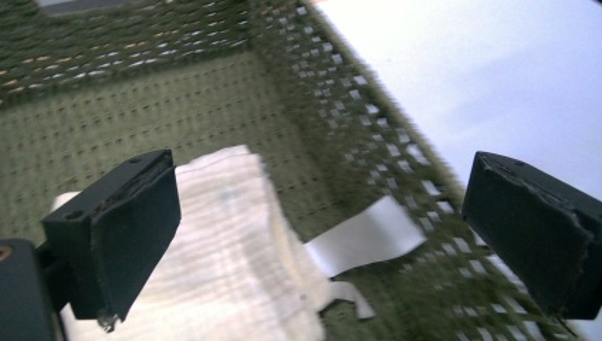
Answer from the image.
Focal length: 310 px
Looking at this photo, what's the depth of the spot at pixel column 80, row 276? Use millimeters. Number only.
62
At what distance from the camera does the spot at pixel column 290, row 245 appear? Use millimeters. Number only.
215
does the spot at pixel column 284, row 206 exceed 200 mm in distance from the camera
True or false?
True.
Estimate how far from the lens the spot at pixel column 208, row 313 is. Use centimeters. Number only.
18.7
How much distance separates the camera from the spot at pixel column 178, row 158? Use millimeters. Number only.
262
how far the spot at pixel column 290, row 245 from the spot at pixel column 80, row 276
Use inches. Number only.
6.3
